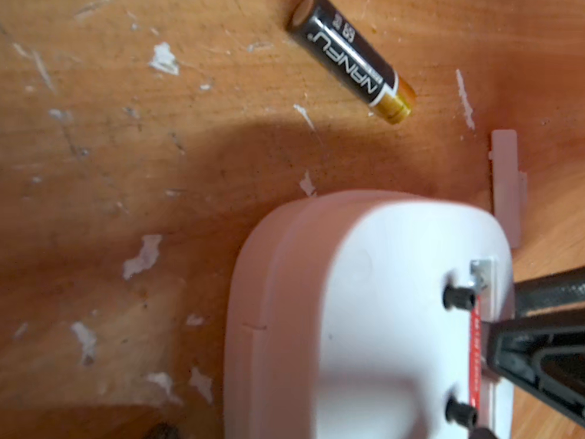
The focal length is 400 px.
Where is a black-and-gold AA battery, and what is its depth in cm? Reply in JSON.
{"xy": [320, 27], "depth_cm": 11.3}
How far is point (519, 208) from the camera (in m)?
0.227
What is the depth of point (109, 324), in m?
0.089
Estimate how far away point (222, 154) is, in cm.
10.6
